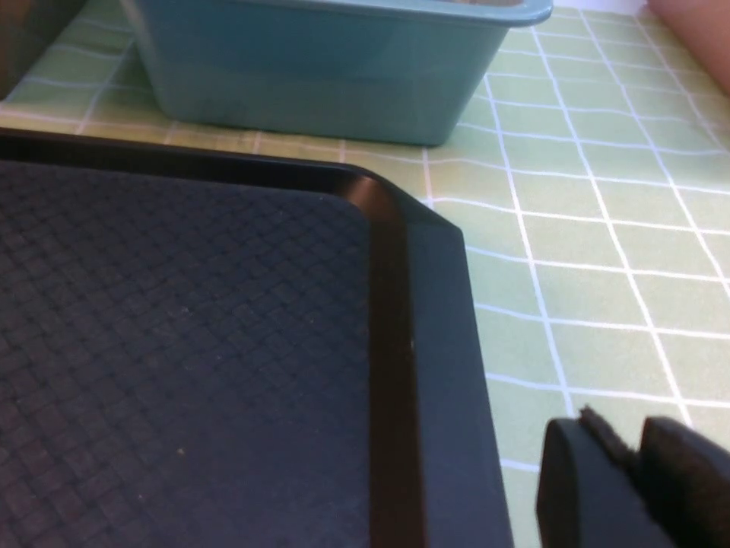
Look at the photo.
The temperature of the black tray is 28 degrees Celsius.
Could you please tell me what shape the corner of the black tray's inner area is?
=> Rounded
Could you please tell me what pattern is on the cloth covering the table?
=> The cloth has a grid of white lines on a light green background.
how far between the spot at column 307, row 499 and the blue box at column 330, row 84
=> About 20.2 centimetres.
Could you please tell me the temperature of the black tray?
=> 28 degrees Celsius
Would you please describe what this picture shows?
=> A black tray with a textured surface and a blue-green bin sit on a green checked tablecloth, with dark gripper fingers visible at the lower right.
